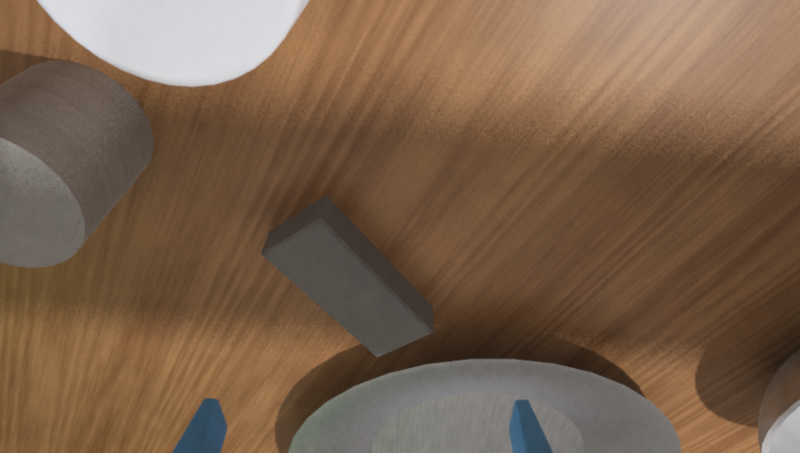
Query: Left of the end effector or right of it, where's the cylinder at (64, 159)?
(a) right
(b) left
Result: b
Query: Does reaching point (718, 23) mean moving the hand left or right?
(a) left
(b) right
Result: b
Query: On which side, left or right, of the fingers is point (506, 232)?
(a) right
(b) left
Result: a
